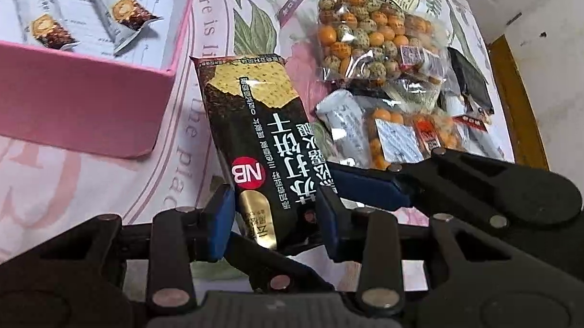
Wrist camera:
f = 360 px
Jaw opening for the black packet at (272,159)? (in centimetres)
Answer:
I'd estimate 5.0 cm.
